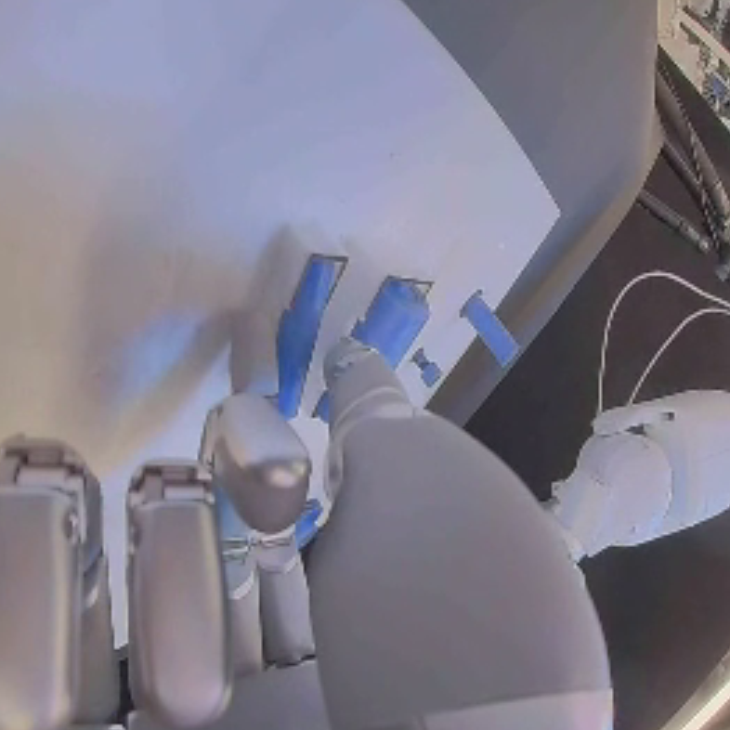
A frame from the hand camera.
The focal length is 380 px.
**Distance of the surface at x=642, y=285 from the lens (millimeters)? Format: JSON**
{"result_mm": 610}

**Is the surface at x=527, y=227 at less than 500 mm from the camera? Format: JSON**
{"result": true}

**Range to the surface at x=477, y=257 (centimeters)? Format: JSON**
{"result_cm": 23.4}

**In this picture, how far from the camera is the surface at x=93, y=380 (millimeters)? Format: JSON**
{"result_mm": 94}

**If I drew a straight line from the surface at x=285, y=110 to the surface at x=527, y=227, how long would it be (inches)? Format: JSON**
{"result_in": 9.0}

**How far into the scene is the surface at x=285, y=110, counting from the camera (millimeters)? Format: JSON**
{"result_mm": 91}

